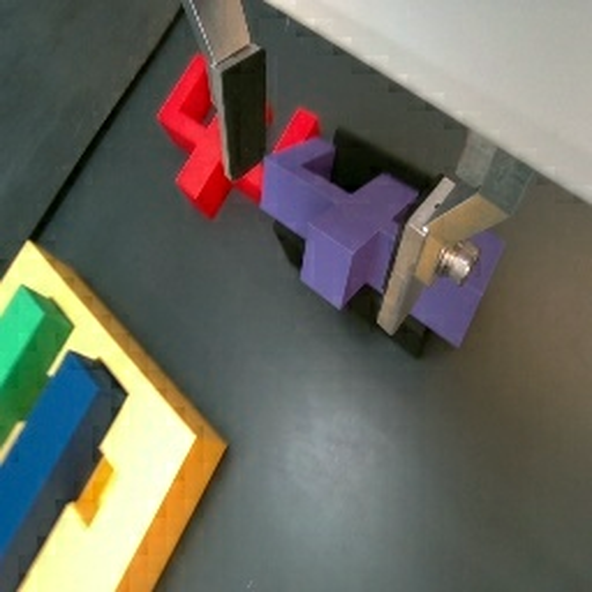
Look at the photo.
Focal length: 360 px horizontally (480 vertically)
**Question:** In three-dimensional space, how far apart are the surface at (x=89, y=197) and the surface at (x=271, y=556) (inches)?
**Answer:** 13.4in

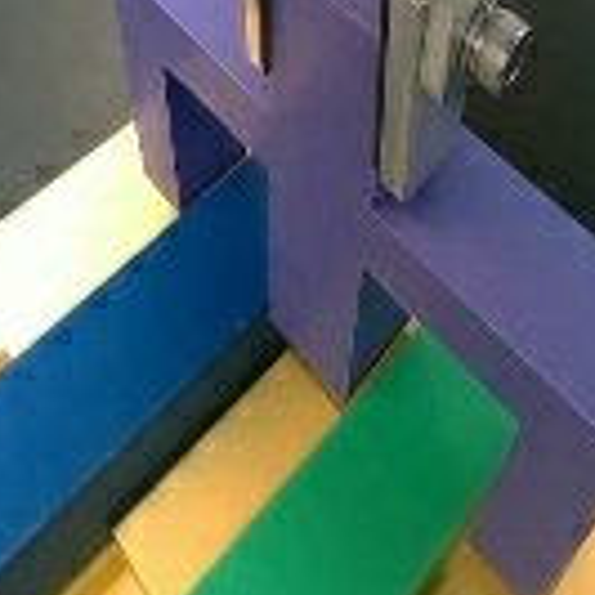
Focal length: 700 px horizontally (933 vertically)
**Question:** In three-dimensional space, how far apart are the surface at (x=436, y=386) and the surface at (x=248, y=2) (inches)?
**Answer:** 3.9in

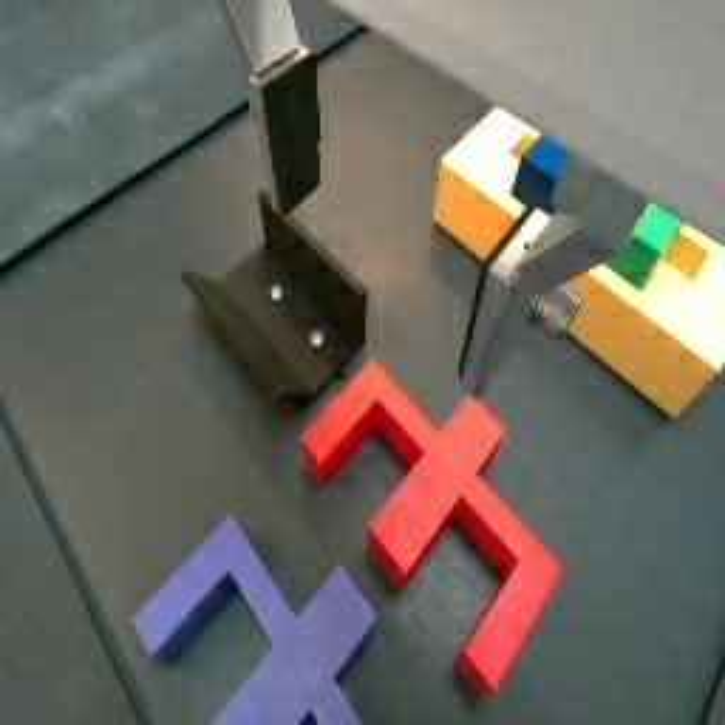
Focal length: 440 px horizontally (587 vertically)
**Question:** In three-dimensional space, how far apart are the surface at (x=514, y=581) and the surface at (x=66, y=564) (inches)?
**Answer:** 10.8in

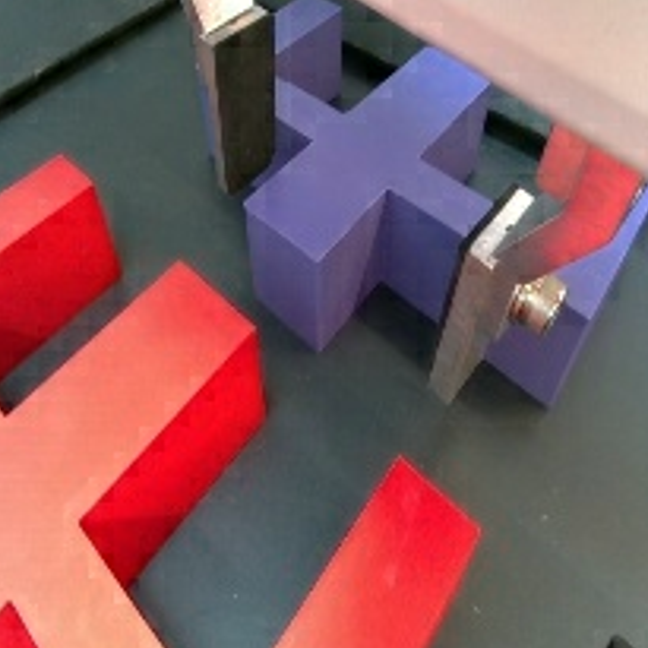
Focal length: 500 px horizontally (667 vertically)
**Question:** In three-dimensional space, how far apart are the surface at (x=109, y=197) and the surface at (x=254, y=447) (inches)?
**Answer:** 4.4in

